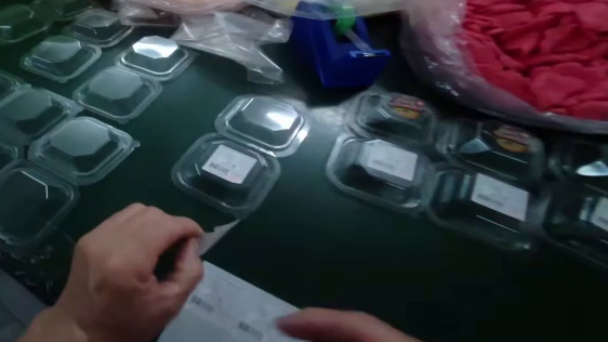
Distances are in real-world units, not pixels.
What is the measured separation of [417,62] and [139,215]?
1.379 ft

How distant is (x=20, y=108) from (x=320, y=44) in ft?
1.206

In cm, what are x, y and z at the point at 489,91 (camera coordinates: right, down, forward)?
(18.2, -11.6, 44.8)

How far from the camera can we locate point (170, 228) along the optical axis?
214 millimetres

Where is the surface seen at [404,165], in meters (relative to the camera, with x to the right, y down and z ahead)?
(0.084, -0.011, 0.381)

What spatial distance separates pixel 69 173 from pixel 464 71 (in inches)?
17.18

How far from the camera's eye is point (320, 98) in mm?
460

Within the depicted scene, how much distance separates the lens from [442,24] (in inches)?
17.07

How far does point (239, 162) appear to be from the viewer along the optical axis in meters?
0.324

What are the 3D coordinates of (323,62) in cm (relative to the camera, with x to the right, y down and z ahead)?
(2.9, -16.5, 41.7)

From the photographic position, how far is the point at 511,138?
0.438 meters

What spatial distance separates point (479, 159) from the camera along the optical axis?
1.452ft

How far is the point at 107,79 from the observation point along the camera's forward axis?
12.62 inches

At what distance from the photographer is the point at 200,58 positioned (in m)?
0.400

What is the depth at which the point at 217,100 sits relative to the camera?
424mm
